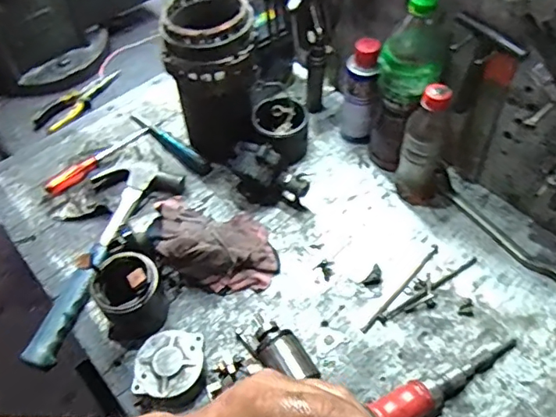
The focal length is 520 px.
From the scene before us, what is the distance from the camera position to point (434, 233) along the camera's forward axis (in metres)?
0.75

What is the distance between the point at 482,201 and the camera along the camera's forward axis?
77.8 centimetres

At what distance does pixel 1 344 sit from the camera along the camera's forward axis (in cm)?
159.9

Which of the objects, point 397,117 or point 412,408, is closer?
point 412,408

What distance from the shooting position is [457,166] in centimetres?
80.9

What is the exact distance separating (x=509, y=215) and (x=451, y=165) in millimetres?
112

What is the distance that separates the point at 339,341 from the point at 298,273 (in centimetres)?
10.8

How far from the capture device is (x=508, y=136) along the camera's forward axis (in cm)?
70.1

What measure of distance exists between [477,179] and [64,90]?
0.76 meters

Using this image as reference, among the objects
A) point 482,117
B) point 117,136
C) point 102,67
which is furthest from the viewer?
point 102,67

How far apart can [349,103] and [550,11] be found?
30.2 centimetres

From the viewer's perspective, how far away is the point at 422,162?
70.5 cm

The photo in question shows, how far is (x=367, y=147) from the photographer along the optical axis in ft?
2.76

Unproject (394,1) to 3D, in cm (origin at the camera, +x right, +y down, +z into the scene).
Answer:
(15.3, -27.1, 69.3)

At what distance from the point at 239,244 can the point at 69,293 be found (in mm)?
235

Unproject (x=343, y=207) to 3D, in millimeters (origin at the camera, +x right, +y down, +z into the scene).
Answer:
(96, -2, 779)

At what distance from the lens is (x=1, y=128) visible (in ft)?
3.05

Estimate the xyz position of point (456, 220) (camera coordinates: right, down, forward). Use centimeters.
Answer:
(25.4, 1.7, 75.8)

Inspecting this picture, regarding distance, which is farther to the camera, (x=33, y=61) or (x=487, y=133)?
(x=33, y=61)

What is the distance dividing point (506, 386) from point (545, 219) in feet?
0.78

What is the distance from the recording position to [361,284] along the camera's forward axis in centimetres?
70.1

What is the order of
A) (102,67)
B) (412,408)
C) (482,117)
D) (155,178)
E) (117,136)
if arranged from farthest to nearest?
(102,67) → (117,136) → (155,178) → (482,117) → (412,408)
